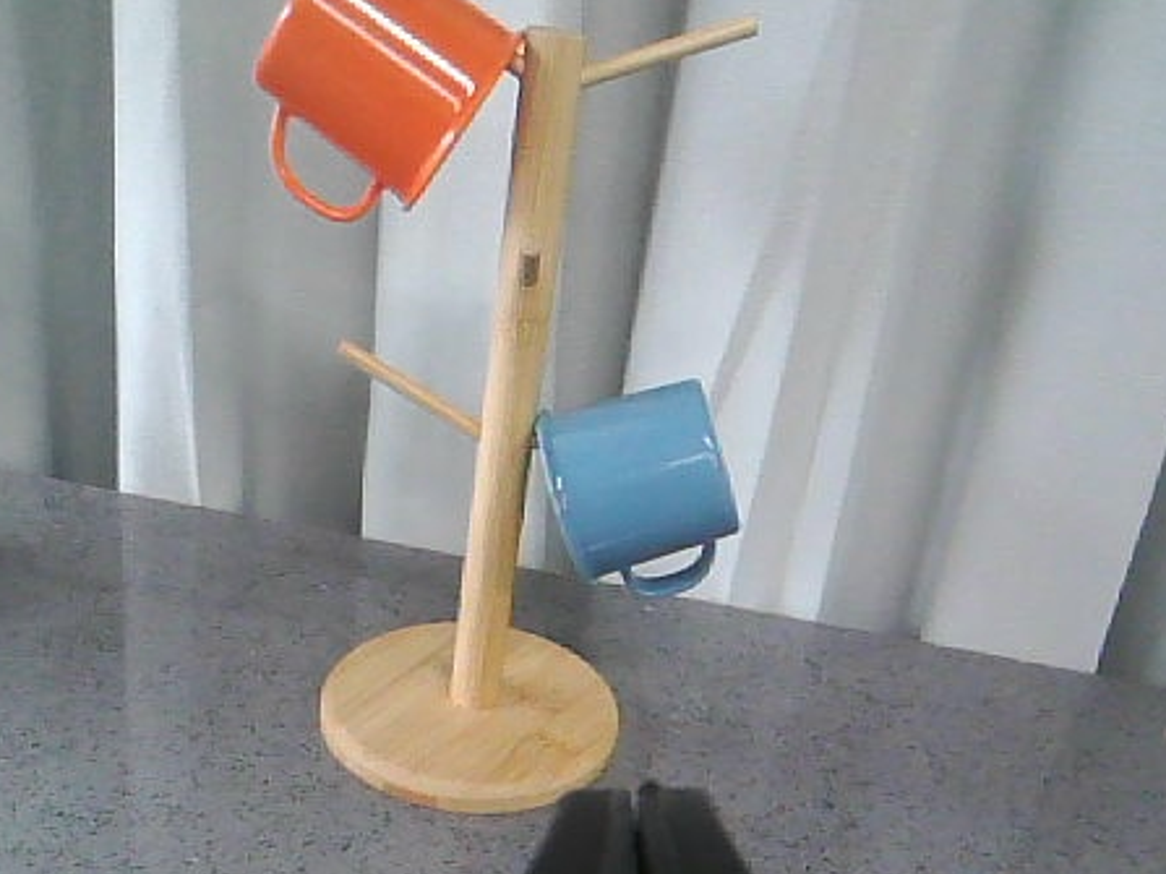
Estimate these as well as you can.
For my lab report, what is the width of the blue mug @ <635, 470>, in inches? Round it. Just the number. 3
